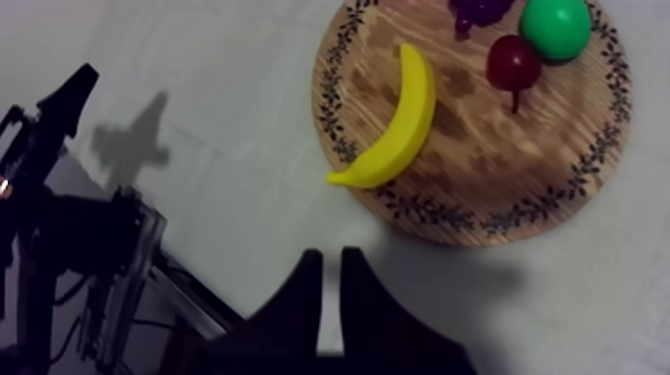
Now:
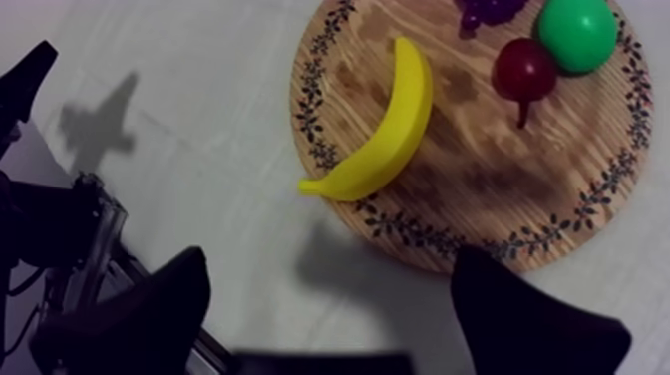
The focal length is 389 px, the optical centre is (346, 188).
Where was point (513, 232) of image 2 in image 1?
[516, 204]
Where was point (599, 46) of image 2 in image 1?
[576, 35]
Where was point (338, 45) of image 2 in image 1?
[351, 54]
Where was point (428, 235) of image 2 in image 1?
[441, 213]
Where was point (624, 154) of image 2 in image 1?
[608, 127]
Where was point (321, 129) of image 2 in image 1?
[342, 128]
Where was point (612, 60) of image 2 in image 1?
[591, 46]
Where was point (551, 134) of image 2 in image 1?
[542, 116]
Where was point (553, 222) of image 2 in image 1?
[550, 193]
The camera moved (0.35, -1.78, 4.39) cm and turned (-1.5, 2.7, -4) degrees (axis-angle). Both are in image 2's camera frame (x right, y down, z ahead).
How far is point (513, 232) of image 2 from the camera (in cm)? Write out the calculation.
Match in image 1: (516, 204)
Lens distortion: too large to triangulate
Depth: about 26.1 cm
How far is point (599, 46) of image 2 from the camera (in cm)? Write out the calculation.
Match in image 1: (576, 35)
Lens distortion: too large to triangulate
Depth: about 21.7 cm
